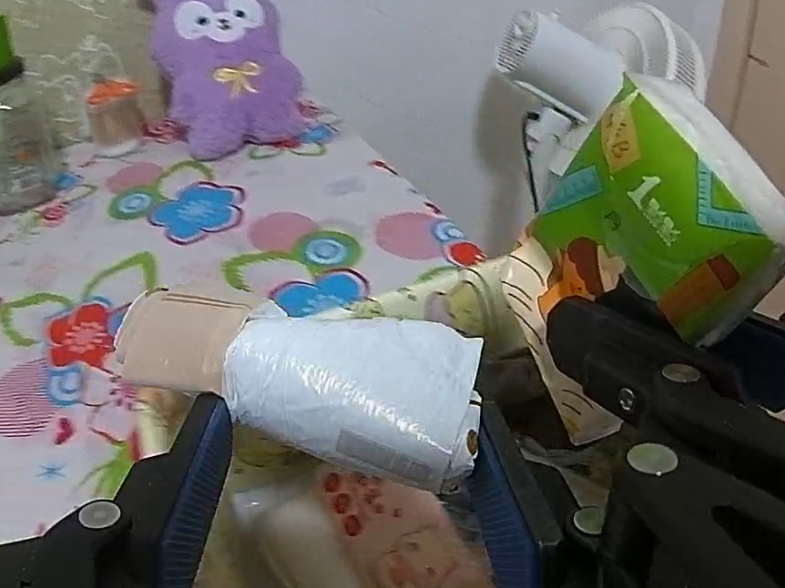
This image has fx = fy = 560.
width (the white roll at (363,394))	32 mm
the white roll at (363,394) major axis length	53 mm
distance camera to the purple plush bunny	513 mm
